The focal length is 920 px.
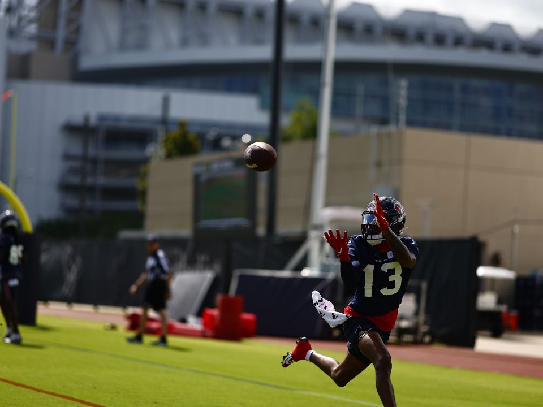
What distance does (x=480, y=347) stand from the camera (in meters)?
21.3

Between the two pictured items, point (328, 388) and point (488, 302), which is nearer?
point (328, 388)

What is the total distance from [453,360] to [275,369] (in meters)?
4.57

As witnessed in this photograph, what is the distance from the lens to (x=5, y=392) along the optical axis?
366 inches

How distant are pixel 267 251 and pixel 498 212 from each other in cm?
927

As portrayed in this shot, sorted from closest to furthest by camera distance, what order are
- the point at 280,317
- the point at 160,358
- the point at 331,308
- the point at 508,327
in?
the point at 331,308
the point at 160,358
the point at 280,317
the point at 508,327

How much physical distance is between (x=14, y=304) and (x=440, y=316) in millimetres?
9968

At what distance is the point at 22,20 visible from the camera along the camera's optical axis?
248 feet

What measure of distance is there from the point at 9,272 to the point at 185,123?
43.2m

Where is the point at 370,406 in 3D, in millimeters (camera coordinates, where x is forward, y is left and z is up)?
(9869, -1067, -2186)

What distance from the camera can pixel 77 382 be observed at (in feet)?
34.5

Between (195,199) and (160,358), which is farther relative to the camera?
(195,199)

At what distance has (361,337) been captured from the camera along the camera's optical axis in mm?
7153

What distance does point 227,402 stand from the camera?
31.6ft

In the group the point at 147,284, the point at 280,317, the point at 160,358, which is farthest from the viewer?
the point at 280,317

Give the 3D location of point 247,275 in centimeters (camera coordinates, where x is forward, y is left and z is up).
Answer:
(2306, 60, -180)

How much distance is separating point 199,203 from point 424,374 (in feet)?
39.2

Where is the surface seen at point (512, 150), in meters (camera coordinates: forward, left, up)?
(31.35, -8.24, 1.81)

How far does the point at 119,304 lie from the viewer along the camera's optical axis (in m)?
31.8

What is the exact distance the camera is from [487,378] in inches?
549

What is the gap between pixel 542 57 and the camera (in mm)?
62148

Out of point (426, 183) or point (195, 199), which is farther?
point (426, 183)

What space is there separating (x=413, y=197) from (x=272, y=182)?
632 cm
